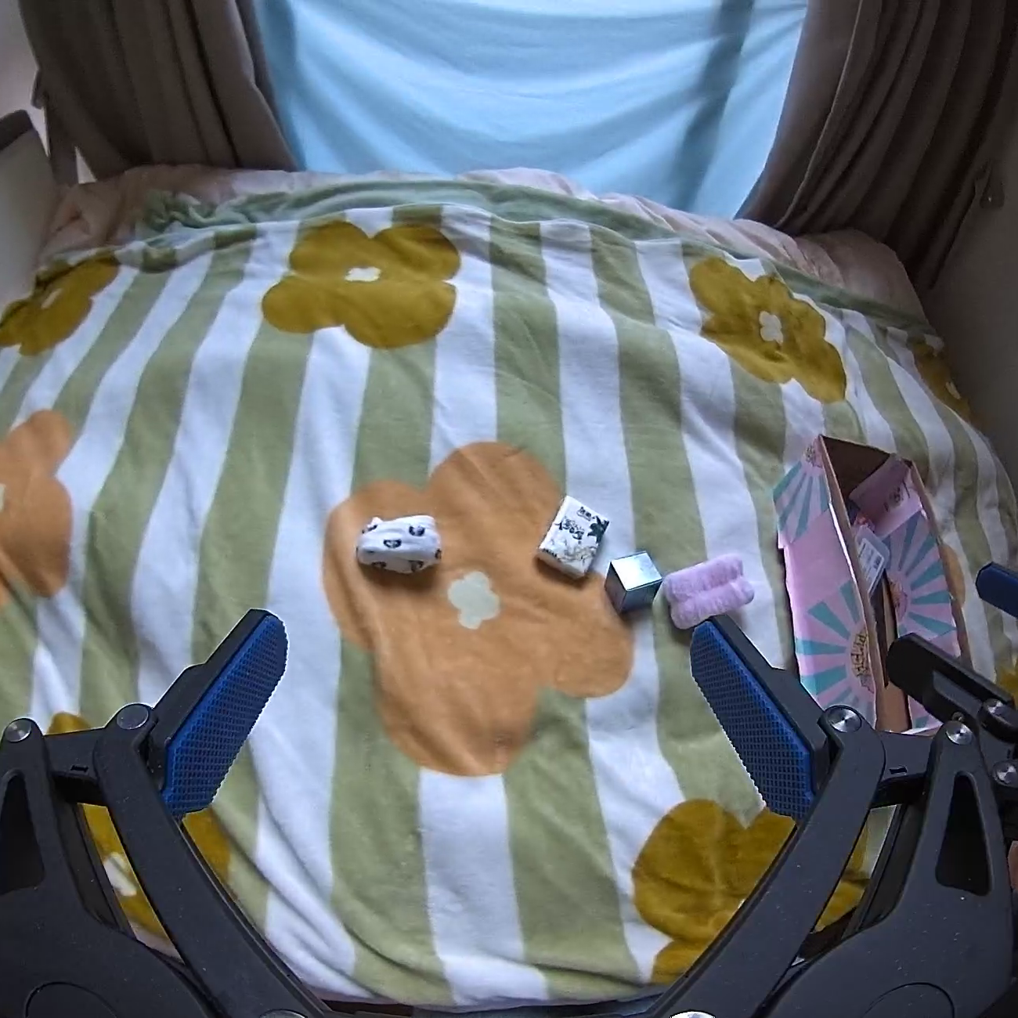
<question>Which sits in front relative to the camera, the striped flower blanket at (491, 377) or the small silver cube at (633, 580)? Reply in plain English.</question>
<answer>Out of the striped flower blanket at (491, 377) and the small silver cube at (633, 580), closest to the camera is the small silver cube.</answer>
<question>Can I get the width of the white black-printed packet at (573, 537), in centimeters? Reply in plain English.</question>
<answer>In reality, the white black-printed packet at (573, 537) is 5.1 centimeters wide.</answer>
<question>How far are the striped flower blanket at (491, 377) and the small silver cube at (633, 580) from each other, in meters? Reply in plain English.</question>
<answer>distance from the striped flower blanket at (491, 377) to the small silver cube at (633, 580) is roughly 0.259 meters</answer>
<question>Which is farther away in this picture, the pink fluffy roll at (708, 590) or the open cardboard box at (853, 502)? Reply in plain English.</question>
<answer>Between the pink fluffy roll at (708, 590) and the open cardboard box at (853, 502), the greater distance from the camera belongs to the open cardboard box.</answer>
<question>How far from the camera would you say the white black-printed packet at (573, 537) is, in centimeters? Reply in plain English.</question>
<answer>From the lens, the white black-printed packet at (573, 537) is about 42.5 centimeters away.</answer>
